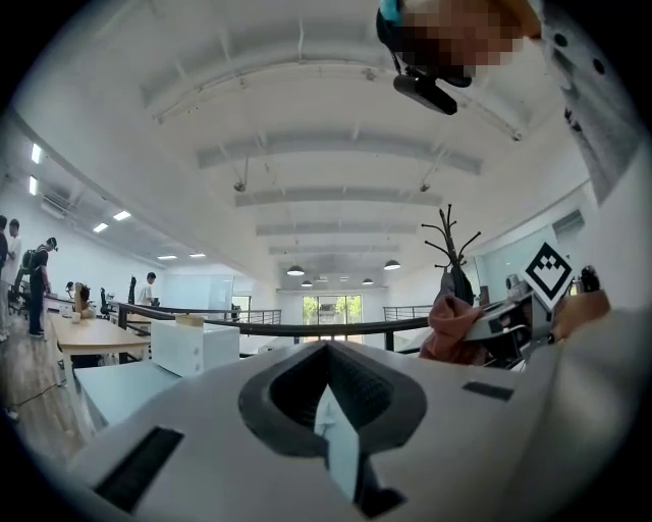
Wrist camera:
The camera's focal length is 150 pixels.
depth at the point at (x=237, y=158)	225 centimetres
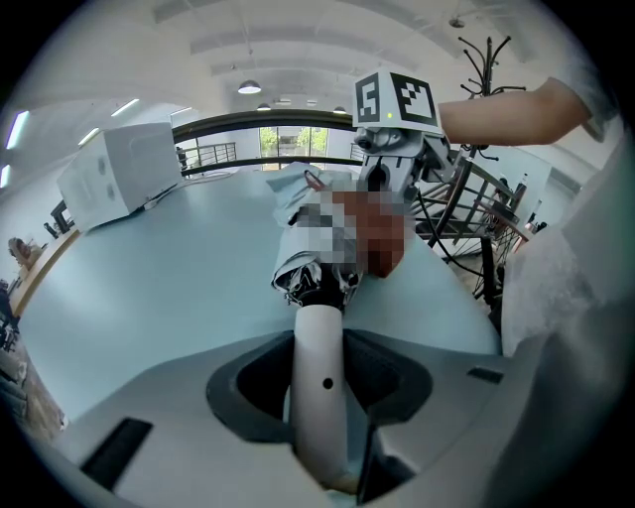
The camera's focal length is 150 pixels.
depth at the point at (x=380, y=352)	7 centimetres
